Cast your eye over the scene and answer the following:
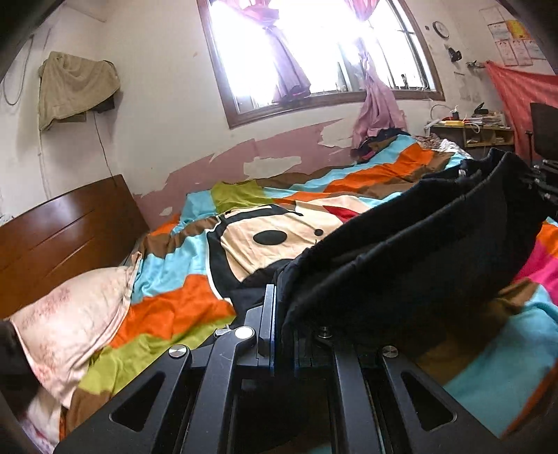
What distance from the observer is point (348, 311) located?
83 millimetres

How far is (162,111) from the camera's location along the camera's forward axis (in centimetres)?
109.6

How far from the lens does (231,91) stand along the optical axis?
1.10m

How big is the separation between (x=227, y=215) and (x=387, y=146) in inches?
39.76

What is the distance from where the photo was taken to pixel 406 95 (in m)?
1.11

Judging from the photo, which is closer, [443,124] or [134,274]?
[134,274]

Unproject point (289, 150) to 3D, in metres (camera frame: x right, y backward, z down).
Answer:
(0.065, -1.290, -0.538)

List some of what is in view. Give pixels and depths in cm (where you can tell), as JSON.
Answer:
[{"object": "dark jacket", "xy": [412, 251], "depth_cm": 7.7}, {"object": "beige cloth", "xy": [77, 87]}, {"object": "striped quilt", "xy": [181, 314], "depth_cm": 48.7}, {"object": "wooden headboard", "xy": [63, 231]}, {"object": "pillow", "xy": [70, 325]}]

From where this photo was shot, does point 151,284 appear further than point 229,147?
No

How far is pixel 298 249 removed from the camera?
0.62m

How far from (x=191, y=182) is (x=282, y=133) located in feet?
2.24

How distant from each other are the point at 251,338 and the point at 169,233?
35.54 inches

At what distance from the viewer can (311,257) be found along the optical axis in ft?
0.33

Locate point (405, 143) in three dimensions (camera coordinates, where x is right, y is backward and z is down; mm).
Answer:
(749, -1027, -546)

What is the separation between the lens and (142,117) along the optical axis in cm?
108.7

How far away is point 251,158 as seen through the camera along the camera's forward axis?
4.250 feet

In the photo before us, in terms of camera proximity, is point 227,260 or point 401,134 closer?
point 227,260

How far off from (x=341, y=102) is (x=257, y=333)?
1.47 metres
